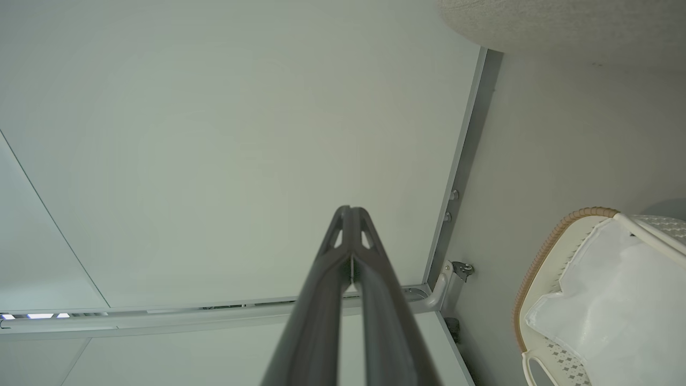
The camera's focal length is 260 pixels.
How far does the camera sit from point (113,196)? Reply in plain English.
That's 0.70 m.
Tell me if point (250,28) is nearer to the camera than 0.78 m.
Yep
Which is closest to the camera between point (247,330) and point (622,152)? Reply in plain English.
Pretty sure it's point (622,152).
